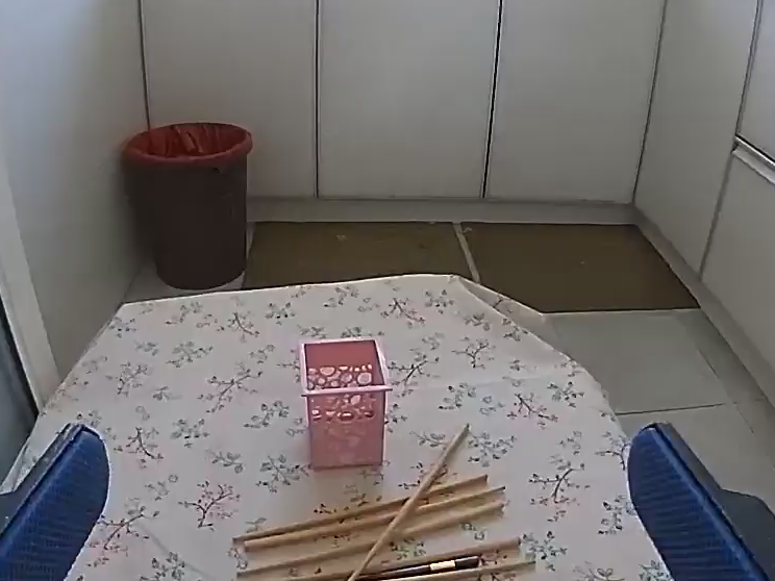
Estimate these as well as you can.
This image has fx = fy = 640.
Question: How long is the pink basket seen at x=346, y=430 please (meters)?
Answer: 0.119 meters

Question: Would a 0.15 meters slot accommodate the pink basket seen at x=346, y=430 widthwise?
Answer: yep

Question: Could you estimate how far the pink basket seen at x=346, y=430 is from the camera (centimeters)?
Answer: 56.3 centimeters

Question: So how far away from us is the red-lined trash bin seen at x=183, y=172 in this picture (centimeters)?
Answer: 117.8 centimeters

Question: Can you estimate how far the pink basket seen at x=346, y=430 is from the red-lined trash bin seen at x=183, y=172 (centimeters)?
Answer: 76.8 centimeters

